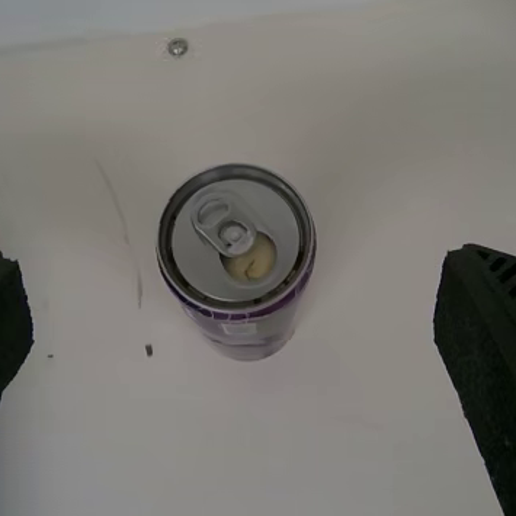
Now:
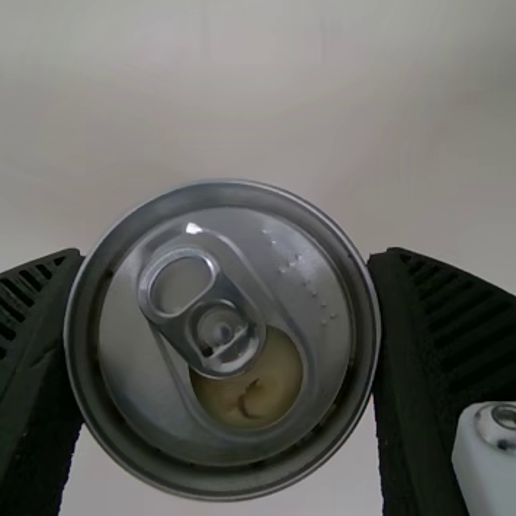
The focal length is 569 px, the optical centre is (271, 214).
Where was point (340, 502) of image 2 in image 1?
out of view
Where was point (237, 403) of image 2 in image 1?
moved
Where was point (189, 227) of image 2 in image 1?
moved
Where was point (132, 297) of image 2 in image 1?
moved
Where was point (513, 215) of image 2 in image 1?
out of view
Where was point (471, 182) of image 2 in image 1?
out of view
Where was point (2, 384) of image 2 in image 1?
on the gripper
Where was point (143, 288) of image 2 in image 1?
moved
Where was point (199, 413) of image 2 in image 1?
moved
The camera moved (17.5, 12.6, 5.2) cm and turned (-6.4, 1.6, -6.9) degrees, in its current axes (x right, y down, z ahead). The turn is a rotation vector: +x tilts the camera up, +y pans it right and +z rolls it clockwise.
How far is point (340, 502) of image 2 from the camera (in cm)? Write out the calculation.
Match in image 1: out of view, so can't triangulate
Estimated depth ~ 26.0 cm
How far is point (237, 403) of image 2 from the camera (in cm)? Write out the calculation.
Match in image 1: it moved, so can't triangulate
Estimated depth ~ 10.4 cm
